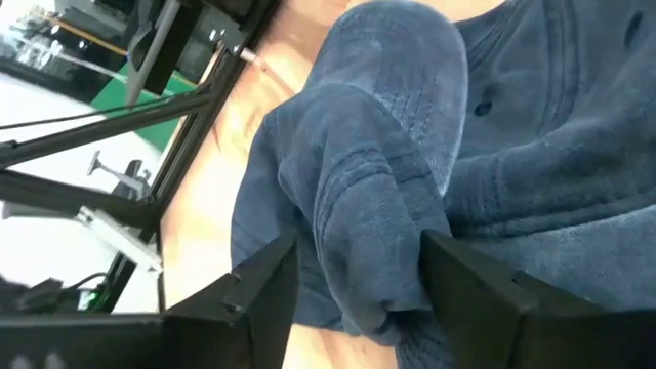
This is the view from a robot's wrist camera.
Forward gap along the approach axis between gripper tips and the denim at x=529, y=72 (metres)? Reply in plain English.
The approach-axis offset between the TCP and the denim at x=529, y=72 is 0.066 m.

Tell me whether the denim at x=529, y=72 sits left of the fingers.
no

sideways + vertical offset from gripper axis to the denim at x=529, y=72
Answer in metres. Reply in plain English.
The alignment correction needed for the denim at x=529, y=72 in the tool frame is 0.080 m right and 0.051 m up.

